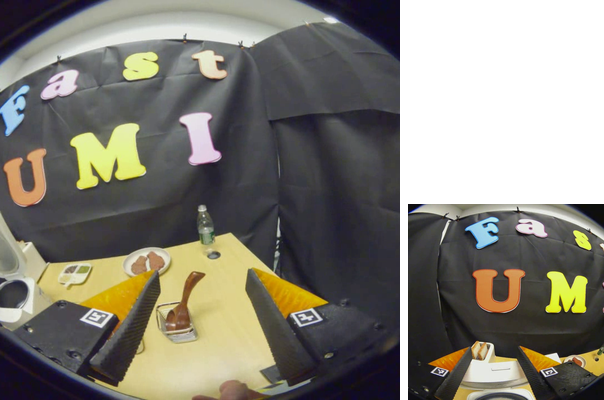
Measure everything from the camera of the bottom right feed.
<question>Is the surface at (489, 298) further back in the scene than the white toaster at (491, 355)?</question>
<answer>Yes</answer>
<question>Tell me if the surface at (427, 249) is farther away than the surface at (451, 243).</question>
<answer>No</answer>
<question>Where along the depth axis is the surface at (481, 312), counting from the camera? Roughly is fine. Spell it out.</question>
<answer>Sixty-one centimetres</answer>
